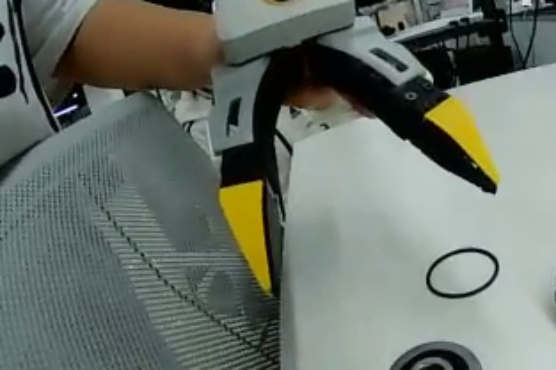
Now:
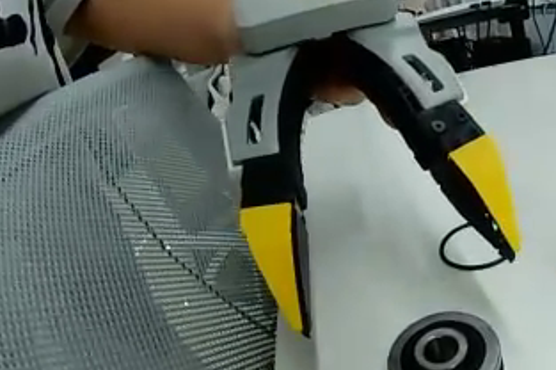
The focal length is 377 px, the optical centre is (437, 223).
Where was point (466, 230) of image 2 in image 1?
[448, 259]
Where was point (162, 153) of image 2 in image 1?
[156, 192]
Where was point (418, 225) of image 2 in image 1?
[404, 253]
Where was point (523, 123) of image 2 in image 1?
[502, 144]
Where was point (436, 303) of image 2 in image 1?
[423, 330]
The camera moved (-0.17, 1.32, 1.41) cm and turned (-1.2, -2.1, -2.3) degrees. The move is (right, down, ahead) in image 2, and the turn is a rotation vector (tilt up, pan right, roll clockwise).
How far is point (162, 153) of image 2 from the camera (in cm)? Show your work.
Same point in image 1: (156, 192)
Lens distortion: too large to triangulate
Depth ~ 20.5 cm
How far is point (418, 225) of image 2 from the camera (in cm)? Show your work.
Same point in image 1: (404, 253)
Lens distortion: small
Corrected for the turn = (404, 253) rotated by (1.2, 2.1, 2.3) degrees = (417, 244)
Shift in y = 244 - 225 = 19 px
Pixels from centre = 244 - 223 = 21 px
Depth = (focal length * move down - pixels from centre * move ahead) / shift = (377 * 1.32 - 21 * 1.41) / 19 = (497.64 - 29.61) / 19 = 468.03 / 19 = 24.6 cm
